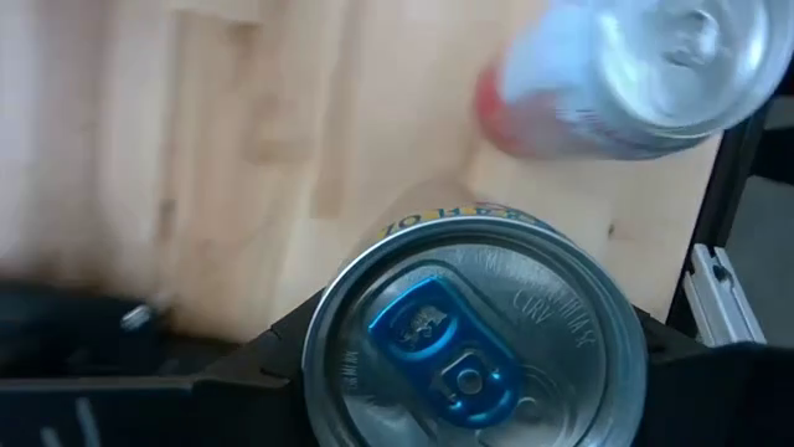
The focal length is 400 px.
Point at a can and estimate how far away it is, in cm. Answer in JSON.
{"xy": [475, 345], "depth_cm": 6.2}
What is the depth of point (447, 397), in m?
0.063
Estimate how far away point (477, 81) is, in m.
0.222
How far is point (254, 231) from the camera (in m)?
0.231
